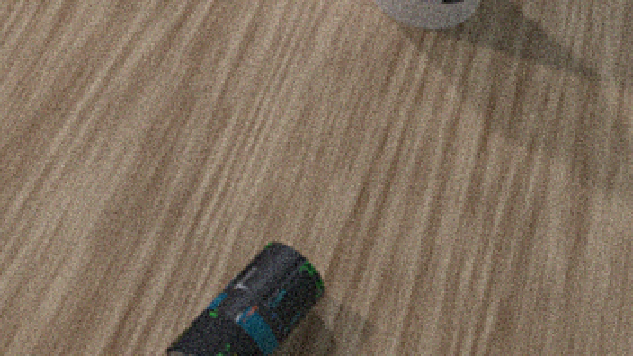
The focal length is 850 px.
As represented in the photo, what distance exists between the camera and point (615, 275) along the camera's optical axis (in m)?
0.317

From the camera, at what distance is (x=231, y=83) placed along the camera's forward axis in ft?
1.125

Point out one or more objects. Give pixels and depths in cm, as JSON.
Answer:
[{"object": "battery", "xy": [247, 322], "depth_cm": 25.9}]

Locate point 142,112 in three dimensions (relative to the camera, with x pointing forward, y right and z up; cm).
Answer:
(32.9, -6.8, 2.5)

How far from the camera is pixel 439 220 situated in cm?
32.0

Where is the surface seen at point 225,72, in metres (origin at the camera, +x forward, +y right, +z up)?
(0.346, -0.037, 0.043)

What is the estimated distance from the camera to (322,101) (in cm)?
34.4

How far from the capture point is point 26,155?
312 millimetres

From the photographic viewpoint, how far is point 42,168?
1.016 ft

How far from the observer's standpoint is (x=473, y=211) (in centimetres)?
32.5

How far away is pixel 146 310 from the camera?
11.20 inches
